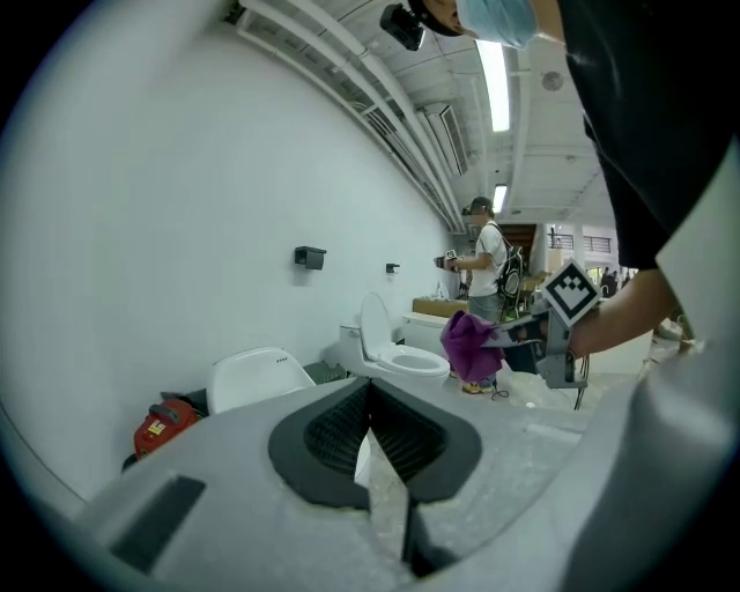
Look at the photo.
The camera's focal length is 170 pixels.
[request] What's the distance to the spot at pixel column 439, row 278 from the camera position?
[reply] 406.7 cm
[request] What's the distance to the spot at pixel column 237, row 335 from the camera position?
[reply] 77.7 cm
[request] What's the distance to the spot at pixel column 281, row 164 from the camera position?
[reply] 86.1 cm
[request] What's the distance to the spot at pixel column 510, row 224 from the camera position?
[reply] 423.2 cm
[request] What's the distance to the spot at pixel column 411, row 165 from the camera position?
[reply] 218.7 cm
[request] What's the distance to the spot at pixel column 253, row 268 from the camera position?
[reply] 83.6 cm
